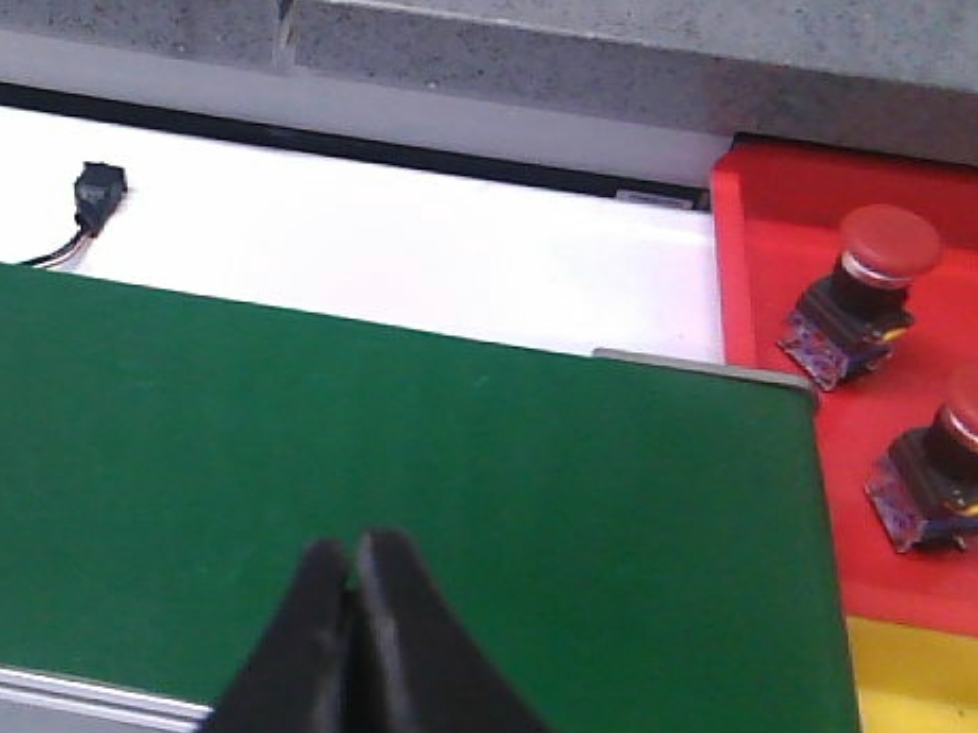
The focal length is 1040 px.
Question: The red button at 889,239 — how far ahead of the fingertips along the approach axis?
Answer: 29.7 cm.

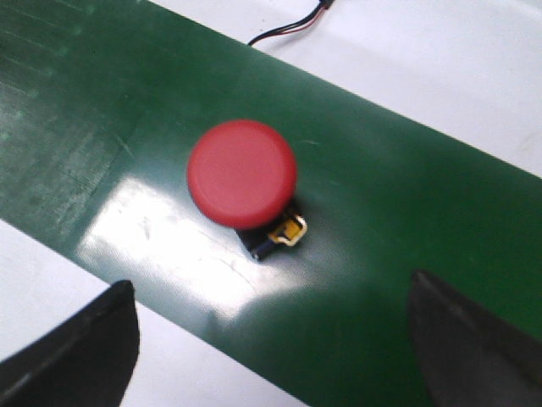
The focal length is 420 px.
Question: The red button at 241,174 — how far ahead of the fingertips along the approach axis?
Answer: 4.0 cm.

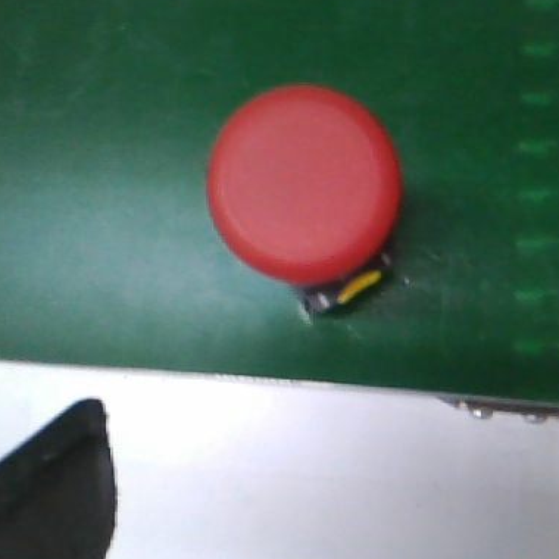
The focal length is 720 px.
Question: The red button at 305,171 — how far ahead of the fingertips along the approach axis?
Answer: 2.8 cm.

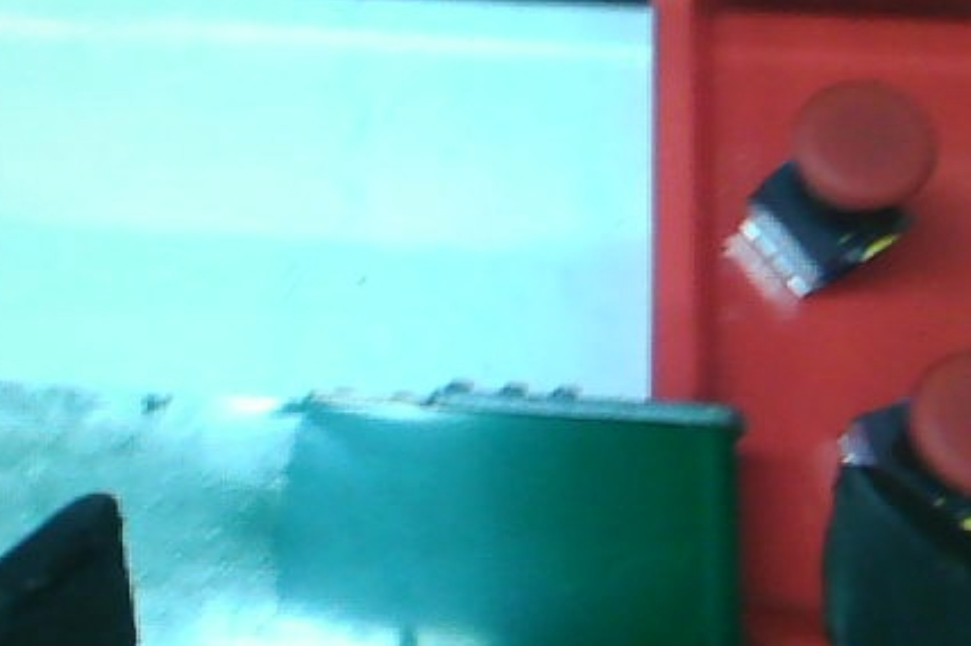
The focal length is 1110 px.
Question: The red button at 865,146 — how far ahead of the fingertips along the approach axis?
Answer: 19.5 cm.

